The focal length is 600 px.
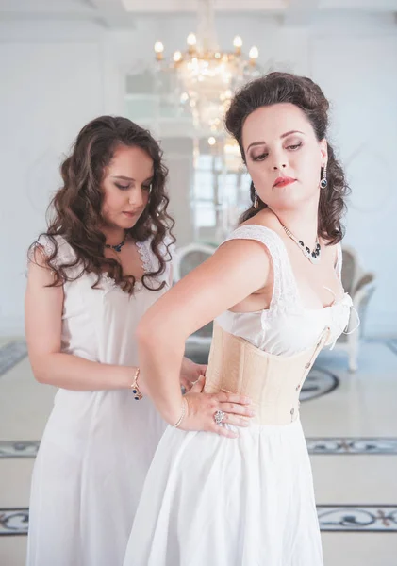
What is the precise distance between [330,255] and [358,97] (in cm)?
585

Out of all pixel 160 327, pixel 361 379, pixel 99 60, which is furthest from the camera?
pixel 99 60

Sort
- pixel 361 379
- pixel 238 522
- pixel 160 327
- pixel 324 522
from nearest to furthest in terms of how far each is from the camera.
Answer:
pixel 160 327, pixel 238 522, pixel 324 522, pixel 361 379

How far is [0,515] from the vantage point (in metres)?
2.80

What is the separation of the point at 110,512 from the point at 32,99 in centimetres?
615

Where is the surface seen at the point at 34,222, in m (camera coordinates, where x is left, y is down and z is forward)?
(1.92, -0.71, 7.06)

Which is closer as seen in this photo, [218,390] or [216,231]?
[218,390]

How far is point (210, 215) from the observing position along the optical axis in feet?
23.4

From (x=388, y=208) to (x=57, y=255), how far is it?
593 cm

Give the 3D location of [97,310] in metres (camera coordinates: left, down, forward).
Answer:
(0.26, 0.07, 1.58)

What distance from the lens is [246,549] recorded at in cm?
121

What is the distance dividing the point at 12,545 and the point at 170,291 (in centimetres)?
197

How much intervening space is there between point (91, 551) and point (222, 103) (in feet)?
15.6

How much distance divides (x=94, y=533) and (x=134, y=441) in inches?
10.1

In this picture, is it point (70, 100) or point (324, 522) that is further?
point (70, 100)

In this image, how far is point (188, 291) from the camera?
3.39ft

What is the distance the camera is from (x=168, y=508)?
1261 millimetres

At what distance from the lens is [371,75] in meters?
6.74

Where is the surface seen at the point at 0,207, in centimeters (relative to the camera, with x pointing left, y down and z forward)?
(231, -88, 703)

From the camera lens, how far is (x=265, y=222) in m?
1.23

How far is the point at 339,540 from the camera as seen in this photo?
8.29 ft

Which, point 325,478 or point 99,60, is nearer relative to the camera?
point 325,478

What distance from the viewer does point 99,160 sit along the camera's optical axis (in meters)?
1.55
